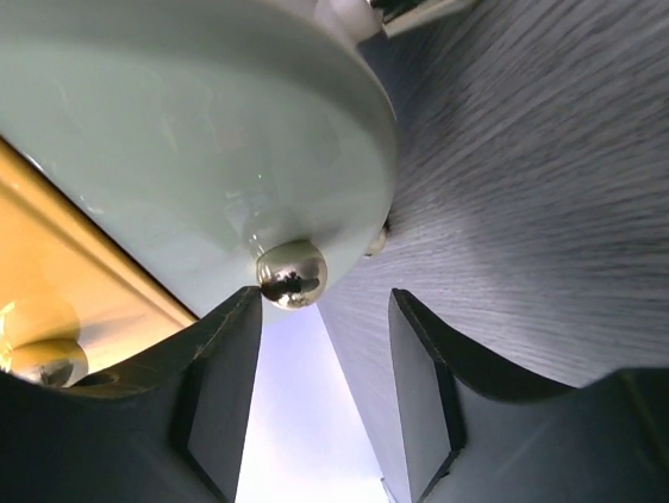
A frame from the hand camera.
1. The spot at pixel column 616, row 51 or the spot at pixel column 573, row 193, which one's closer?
the spot at pixel column 616, row 51
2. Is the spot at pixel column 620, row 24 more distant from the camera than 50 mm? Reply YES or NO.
YES
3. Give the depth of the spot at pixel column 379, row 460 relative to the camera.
718 mm
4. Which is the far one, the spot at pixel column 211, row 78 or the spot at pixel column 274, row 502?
the spot at pixel column 274, row 502
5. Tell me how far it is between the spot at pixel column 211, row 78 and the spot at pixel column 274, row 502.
822 mm
